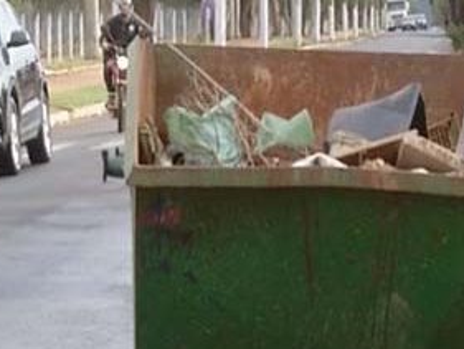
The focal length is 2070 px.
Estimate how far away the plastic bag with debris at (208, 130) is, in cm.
872.7
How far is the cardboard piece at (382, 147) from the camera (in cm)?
880.5
